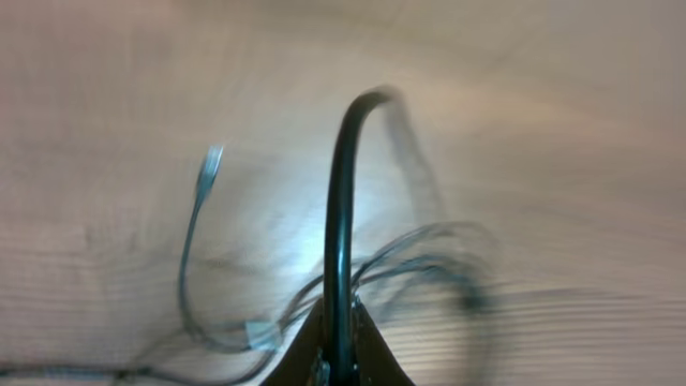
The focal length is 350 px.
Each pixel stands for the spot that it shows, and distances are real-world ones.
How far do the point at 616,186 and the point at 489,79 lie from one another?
21.5 centimetres

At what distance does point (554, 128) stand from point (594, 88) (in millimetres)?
90

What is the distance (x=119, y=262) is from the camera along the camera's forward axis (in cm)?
29.5

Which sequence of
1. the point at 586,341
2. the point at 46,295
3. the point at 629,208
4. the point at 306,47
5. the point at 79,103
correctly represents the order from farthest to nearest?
the point at 629,208
the point at 586,341
the point at 306,47
the point at 79,103
the point at 46,295

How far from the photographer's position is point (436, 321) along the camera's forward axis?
356mm

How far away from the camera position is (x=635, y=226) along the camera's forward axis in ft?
1.425

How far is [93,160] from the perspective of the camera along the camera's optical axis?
0.300 meters

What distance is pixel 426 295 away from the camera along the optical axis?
1.169 feet

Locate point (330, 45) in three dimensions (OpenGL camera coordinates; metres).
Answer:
(-0.014, 0.157, -0.368)

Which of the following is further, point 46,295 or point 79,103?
point 79,103

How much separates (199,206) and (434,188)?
0.775 feet

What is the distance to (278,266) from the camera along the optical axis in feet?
1.067

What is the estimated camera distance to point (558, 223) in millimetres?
407

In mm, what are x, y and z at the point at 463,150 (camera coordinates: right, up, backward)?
(133, 48, -389)

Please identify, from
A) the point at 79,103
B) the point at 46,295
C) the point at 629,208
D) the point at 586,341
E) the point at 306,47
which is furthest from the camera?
the point at 629,208

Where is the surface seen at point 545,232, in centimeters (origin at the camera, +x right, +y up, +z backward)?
(23.3, -4.5, -40.1)

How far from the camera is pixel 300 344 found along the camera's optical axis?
0.219 ft

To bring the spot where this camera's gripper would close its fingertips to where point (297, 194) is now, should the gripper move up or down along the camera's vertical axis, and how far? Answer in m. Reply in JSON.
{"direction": "up", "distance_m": 0.033}

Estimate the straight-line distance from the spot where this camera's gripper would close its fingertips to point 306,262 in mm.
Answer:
241

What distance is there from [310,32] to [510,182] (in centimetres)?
27.7

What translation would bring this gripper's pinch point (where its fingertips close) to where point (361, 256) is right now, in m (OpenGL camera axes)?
(0.018, -0.029, -0.251)

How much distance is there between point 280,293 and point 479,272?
212 millimetres

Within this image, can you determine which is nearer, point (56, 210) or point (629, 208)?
point (56, 210)

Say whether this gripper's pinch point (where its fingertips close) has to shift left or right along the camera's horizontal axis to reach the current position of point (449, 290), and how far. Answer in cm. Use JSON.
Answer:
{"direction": "right", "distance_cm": 11.1}

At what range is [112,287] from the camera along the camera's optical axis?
0.954 feet

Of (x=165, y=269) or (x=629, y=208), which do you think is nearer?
(x=165, y=269)

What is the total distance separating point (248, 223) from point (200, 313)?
0.088m
